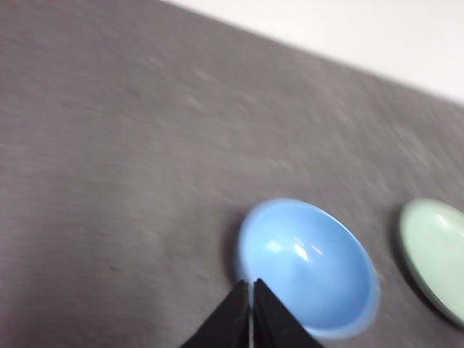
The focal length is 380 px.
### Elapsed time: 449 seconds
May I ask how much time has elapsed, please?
449 seconds

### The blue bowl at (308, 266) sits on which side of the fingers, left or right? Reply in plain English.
Going by the photo, right.

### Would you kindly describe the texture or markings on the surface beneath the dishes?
It looks mottled, with faint, blurry lighter patches.

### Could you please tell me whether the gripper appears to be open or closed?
It appears closed.

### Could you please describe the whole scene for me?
A light blue bowl sits on a dark, greyish-brown surface, with a pale green dish partly in view at the right edge. The black tips of a gripper show at the bottom, and a pale area lies beyond the surface at the top right. The picture is rather blurry.

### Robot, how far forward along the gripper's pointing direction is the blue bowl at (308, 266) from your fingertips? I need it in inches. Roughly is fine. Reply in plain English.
9 in in the pointing direction.

